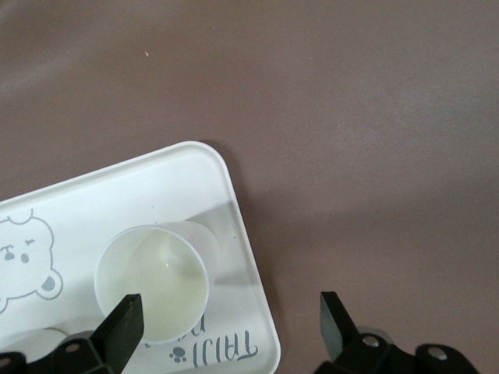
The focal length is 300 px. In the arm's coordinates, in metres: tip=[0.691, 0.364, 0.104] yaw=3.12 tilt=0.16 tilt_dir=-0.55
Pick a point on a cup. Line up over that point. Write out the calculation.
Cup: pixel (165, 262)
Where the gripper would land: (253, 253)
Gap right in the image ≈ -0.082 m
Gap up in the image ≈ -0.011 m
Image right, in the arm's axes = (cos(yaw), sin(yaw)) = (cos(3.12), sin(3.12)) = (-1.000, 0.022)
Image up, in the arm's axes = (-sin(yaw), cos(yaw)) = (-0.022, -1.000)
Move = gap right · image right + gap up · image up = -0.082 · (-1.000, 0.022) + (-0.011) · (-0.022, -1.000) = (0.082, 0.009) m
Goal = tip + move = (0.691, 0.364) + (0.082, 0.009) = (0.773, 0.373) m
Length of the move = √(0.082² + 0.009²) = 0.082 m
Lined up before moving (within 0.02 m)? 0.082 ≥ 0.02, so no
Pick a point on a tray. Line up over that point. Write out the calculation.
Tray: pixel (58, 227)
Where the gripper would land: (253, 253)
Gap right in the image ≈ -0.188 m
Gap up in the image ≈ 0.021 m
Image right, in the arm's axes = (cos(yaw), sin(yaw)) = (cos(3.12), sin(3.12)) = (-1.000, 0.022)
Image up, in the arm's axes = (-sin(yaw), cos(yaw)) = (-0.022, -1.000)
Move = gap right · image right + gap up · image up = -0.188 · (-1.000, 0.022) + 0.021 · (-0.022, -1.000) = (0.188, -0.025) m
Goal = tip + move = (0.691, 0.364) + (0.188, -0.025) = (0.879, 0.339) m
Length of the move = √(0.188² + (-0.025)²) = 0.190 m
Lined up before moving (within 0.02 m)? 0.190 ≥ 0.02, so no
